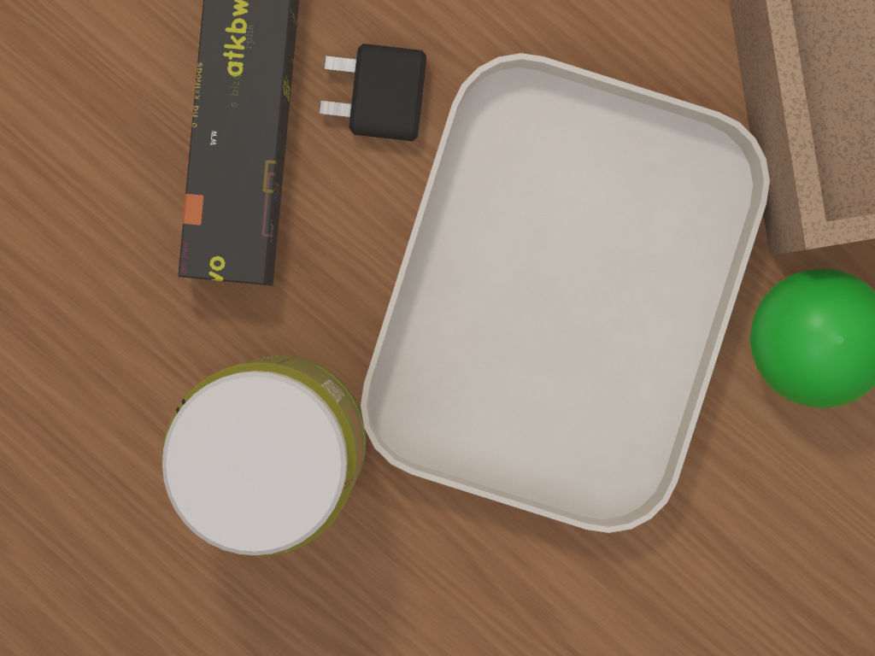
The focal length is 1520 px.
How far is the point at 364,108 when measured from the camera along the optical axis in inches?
29.16

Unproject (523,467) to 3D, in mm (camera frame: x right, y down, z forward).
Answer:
(43, 70, 759)

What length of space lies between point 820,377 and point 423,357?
0.630ft

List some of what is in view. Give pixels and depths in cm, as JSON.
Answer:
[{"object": "plug", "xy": [381, 91], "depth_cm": 74.1}, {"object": "ball", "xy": [817, 338], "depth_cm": 69.6}]

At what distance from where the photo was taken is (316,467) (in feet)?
2.102

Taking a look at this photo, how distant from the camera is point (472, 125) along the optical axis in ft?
2.482

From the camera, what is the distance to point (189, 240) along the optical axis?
0.724m

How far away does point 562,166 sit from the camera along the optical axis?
2.483 ft

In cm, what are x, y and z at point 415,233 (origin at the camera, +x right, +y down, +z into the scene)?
(-1.0, -4.5, 73.2)

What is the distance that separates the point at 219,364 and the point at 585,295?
186 mm

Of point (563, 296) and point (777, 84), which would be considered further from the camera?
point (563, 296)

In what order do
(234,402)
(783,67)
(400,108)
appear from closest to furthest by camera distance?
1. (234,402)
2. (783,67)
3. (400,108)

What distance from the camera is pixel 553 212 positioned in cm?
75.7

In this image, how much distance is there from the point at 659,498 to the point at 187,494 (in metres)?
0.235

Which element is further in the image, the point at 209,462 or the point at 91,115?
the point at 91,115

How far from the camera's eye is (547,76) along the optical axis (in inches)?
29.77

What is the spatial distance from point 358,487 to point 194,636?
11.1 centimetres

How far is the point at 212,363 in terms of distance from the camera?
76.1 centimetres
